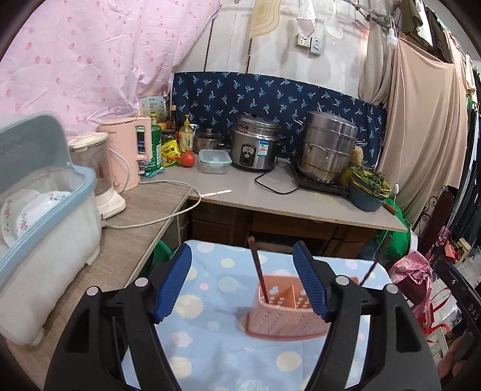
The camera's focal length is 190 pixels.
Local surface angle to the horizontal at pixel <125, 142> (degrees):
86
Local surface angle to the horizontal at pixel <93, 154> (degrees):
67
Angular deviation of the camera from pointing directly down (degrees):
58
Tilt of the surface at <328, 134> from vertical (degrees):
4
